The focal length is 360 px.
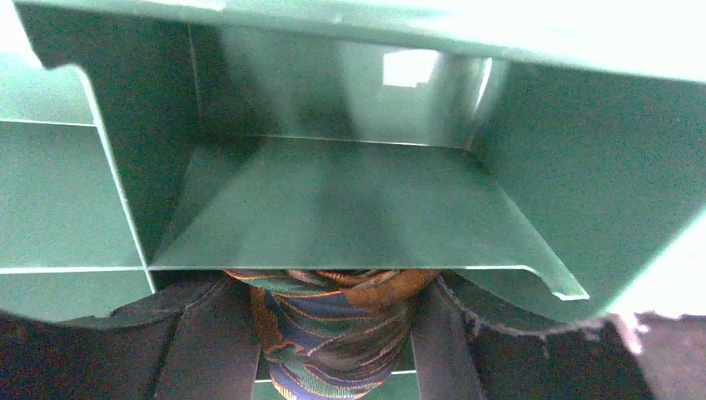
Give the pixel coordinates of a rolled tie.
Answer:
[333,322]

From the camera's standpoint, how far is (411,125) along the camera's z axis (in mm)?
145

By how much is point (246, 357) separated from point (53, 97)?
0.108 meters

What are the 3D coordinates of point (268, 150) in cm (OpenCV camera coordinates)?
(-3.0, -2.0, 13.1)

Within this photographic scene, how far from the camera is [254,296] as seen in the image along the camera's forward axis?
0.113 m

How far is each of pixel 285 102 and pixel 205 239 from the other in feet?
0.202

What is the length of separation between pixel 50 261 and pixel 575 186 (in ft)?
0.464

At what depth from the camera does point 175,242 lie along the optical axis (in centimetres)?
9.1

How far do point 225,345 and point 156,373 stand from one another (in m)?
0.031

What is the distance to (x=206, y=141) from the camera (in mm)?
126

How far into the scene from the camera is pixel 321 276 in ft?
0.313

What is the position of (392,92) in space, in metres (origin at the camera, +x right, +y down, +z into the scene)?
(0.015, -0.042, 0.134)

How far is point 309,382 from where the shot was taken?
4.67 inches

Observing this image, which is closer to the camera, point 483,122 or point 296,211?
point 296,211

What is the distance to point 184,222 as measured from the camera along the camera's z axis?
9.6cm

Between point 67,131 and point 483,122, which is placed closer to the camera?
point 67,131

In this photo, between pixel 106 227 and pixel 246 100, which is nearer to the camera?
pixel 106 227

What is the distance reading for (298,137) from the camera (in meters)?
0.140
